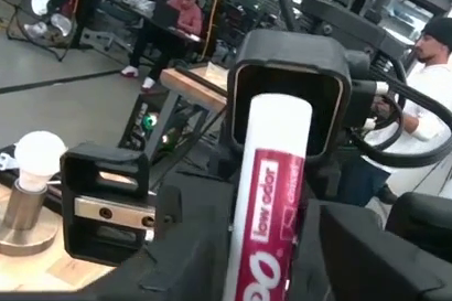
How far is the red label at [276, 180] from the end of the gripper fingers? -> Roughly 15 millimeters.
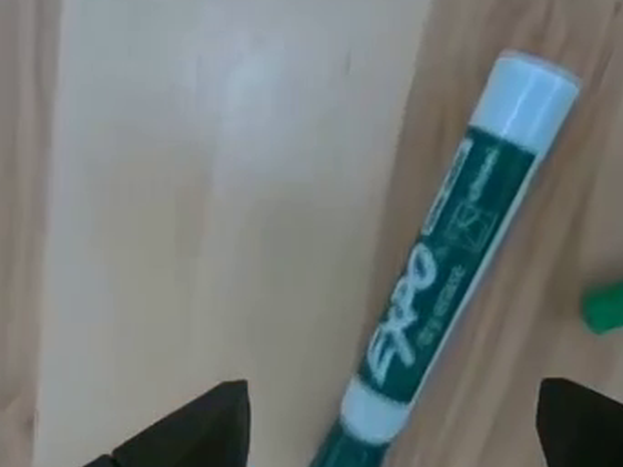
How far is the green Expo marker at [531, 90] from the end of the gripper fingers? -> Roughly 68 millimeters.
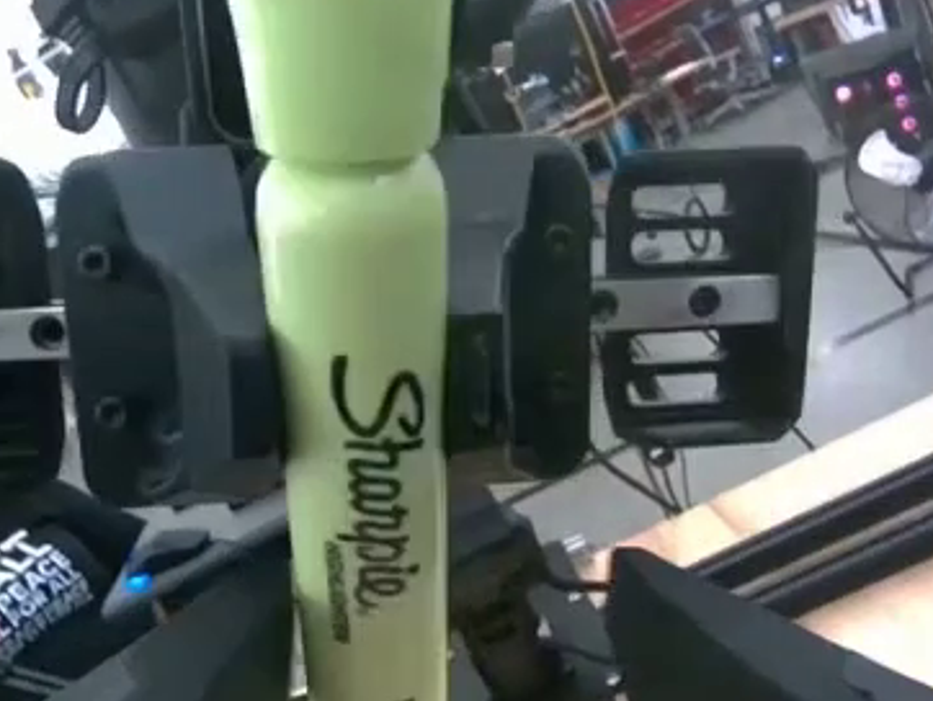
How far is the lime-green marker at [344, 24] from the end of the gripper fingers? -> Roughly 69 millimeters.
